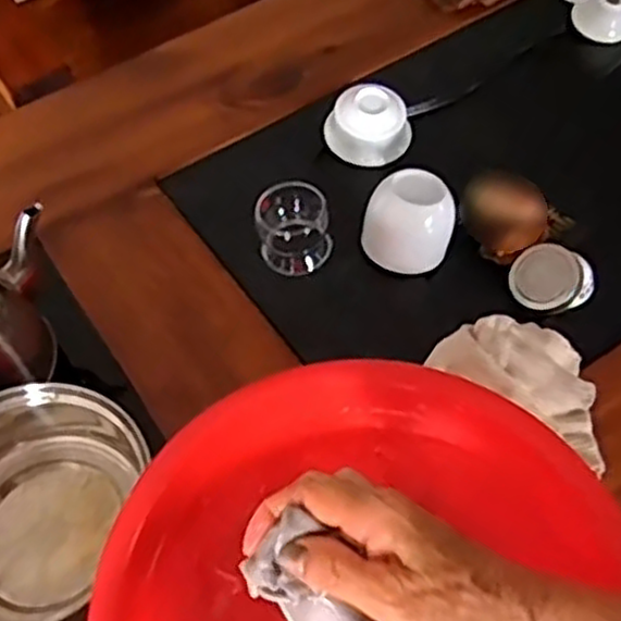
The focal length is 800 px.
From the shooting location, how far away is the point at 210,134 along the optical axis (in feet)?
2.62

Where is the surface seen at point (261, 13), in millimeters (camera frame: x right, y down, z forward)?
(-54, -325, 872)

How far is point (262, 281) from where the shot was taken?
0.70 metres

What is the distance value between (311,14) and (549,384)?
1.641ft

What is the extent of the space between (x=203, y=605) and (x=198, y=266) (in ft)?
1.01

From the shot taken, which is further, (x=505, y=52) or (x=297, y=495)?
(x=505, y=52)

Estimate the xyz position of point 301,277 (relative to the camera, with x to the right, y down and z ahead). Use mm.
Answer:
(-8, -29, 708)

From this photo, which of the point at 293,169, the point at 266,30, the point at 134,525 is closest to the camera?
the point at 134,525

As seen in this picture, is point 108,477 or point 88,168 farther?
point 88,168

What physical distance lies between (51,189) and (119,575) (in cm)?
44.8

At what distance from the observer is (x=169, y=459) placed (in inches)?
19.85

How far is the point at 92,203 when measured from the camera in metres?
0.77

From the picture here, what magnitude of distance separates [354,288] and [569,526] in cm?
27.9

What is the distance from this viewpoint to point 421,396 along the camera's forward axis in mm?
531

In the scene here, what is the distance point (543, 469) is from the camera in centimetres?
50.4

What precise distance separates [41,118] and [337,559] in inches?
25.57

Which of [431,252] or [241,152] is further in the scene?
[241,152]

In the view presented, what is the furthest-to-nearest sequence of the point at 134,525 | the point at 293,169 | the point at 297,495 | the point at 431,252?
the point at 293,169 > the point at 431,252 > the point at 134,525 > the point at 297,495

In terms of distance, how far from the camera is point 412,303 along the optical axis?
68.2 centimetres

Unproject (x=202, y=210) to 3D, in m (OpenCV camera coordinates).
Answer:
(-0.101, -0.094, 0.749)

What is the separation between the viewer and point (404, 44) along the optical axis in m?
0.89

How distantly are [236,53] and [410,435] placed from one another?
0.51 meters

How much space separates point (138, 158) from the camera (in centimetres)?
80.4
